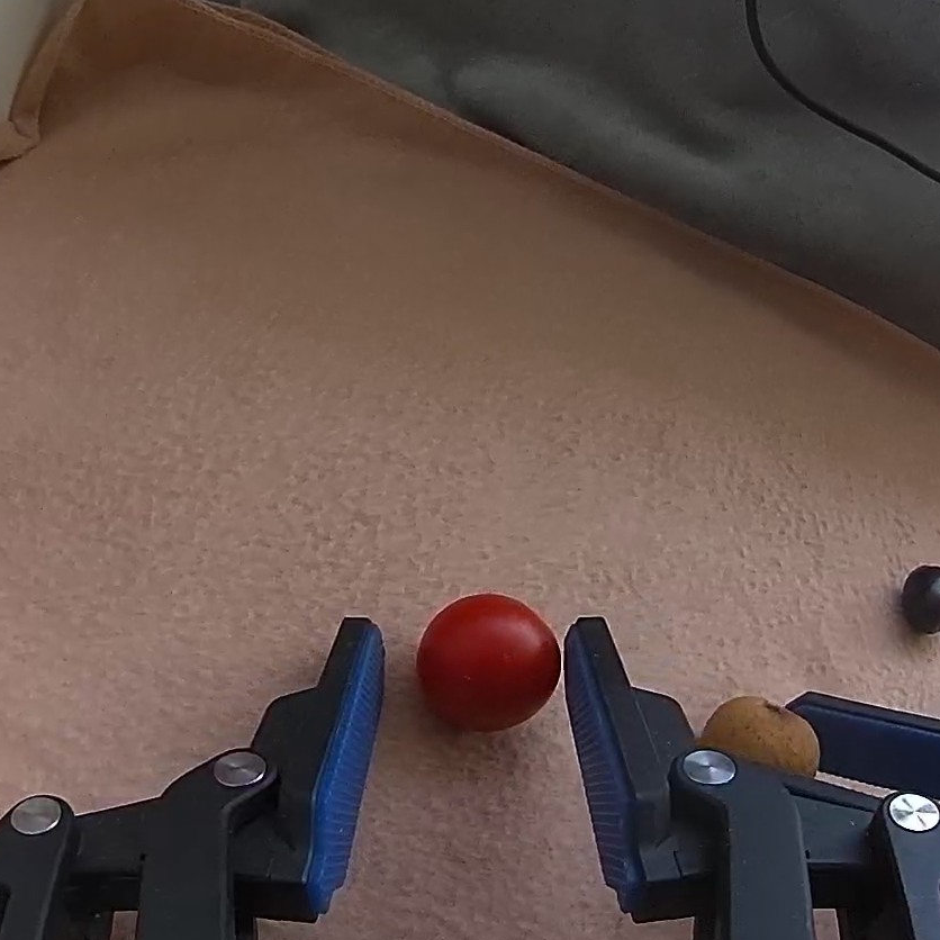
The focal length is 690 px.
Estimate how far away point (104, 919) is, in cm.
6.2
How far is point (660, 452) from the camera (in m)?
0.194
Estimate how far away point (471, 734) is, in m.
0.123
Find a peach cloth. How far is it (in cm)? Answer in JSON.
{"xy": [272, 349], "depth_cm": 16.2}
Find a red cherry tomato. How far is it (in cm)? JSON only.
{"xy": [490, 658], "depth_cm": 11.3}
